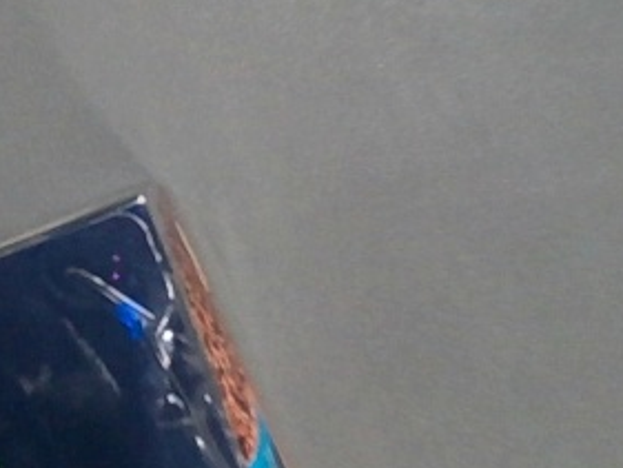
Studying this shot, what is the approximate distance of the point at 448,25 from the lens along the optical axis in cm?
26.8

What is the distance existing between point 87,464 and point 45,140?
0.12 metres

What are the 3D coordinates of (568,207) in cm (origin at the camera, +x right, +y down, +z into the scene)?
(7.9, -0.8, 27.8)

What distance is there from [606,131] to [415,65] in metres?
0.06

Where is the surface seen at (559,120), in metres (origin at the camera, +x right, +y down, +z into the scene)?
(0.076, -0.035, 0.275)

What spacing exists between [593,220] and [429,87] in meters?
0.07

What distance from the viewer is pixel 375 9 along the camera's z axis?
26.5cm

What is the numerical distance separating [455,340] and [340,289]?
0.04 m

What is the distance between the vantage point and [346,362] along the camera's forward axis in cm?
27.0

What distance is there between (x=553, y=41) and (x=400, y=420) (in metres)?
0.13

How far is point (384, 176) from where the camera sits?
269 millimetres

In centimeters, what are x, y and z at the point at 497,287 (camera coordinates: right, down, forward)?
(5.7, 1.7, 27.7)

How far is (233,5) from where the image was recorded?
25.9 cm

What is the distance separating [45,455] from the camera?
17.0 centimetres

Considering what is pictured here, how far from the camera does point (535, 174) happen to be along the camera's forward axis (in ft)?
0.90

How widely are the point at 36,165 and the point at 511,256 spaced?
149 mm

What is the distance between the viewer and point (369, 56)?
266 millimetres

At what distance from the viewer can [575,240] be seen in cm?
27.9
